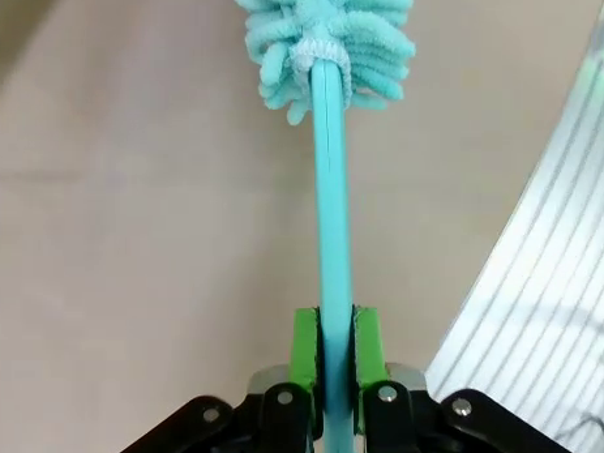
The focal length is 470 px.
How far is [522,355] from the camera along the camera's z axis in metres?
0.529

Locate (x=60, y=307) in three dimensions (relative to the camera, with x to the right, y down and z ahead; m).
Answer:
(-0.187, 0.064, 0.332)

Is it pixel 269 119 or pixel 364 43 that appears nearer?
pixel 364 43

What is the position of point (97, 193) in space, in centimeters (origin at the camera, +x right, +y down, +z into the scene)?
(-15.3, -2.3, 33.2)

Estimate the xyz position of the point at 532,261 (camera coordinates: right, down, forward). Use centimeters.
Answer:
(27.7, 4.5, 52.5)

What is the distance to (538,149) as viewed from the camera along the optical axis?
0.367 meters

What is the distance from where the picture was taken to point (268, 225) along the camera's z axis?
1.137ft

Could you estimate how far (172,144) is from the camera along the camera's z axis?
13.24 inches

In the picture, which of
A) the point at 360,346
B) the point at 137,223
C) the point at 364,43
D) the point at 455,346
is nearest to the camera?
the point at 360,346

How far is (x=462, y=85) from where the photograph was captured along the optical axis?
35.7cm

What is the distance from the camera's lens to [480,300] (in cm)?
51.9

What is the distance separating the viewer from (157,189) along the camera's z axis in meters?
0.337

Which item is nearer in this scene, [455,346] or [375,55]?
[375,55]

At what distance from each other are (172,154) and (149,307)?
11.5 cm

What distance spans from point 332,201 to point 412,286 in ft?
0.792

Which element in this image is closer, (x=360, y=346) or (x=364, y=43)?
(x=360, y=346)

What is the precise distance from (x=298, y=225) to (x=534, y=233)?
1.085ft

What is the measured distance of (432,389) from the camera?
51.8cm

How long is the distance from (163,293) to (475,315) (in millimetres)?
356

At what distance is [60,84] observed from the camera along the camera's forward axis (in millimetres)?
324

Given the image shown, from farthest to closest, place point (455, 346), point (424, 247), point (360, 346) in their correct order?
point (455, 346)
point (424, 247)
point (360, 346)

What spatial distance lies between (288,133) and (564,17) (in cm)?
28.4

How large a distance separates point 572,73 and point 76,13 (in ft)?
1.416
